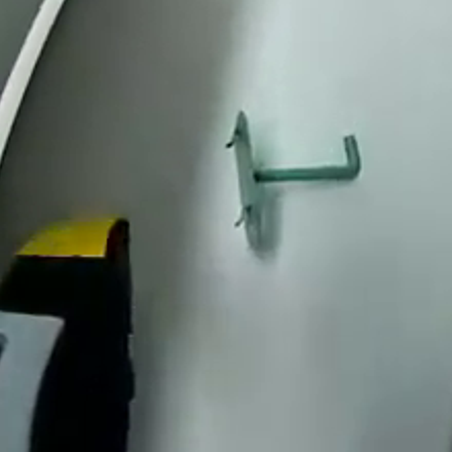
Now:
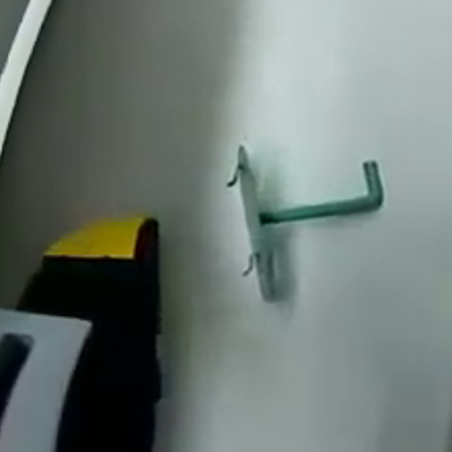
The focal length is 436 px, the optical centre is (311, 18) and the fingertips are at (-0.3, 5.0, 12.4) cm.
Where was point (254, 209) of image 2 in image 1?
[248, 168]
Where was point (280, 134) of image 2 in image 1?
[273, 108]
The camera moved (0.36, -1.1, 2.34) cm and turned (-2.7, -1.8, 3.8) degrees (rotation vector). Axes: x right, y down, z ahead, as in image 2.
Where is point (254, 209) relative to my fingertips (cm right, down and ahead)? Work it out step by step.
Same point in image 1: (248, 168)
Lens distortion: too large to triangulate
Estimated depth ≈ 11.4 cm
Right of the camera ≈ -1.6 cm
Down from the camera ≈ 5.4 cm
From the fingertips = (right, down, depth) − fingertips = (-1.6, 5.4, 11.4) − (-0.3, 5.0, 12.4) = (-1.3, 0.4, -1.0) cm
Would the fingertips close on that exact spot? yes
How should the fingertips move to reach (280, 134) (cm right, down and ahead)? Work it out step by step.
Same point in image 1: (273, 108)
Lens distortion: small
Without the rotation = (273, 108) rotated by (2.7, 1.8, -3.8) degrees = (292, 88)
Shift in y = 88 − 134 = -46 px
Pixels from centre = 88 − 18 = 70 px
Depth = (focal length × move down − pixels from centre × move ahead) / shift = (436 × (-1.1) − 70 × 2.34) / (-46) = (-479.6 − 163.8) / (-46) = -643.4 / (-46) = 14.0 cm
Right of the camera = (x − centre x) × depth / focal length = (280 − 311) × 14.0 / 436 = -1.0 cm
Down from the camera = (y − centre y) × depth / focal length = (134 − 18) × 14.0 / 436 = 3.7 cm
From the fingertips = (right, down, depth) − fingertips = (-1.0, 3.7, 14.0) − (-0.3, 5.0, 12.4) = (-0.7, -1.3, 1.6) cm
Would the fingertips close on that exact spot? no
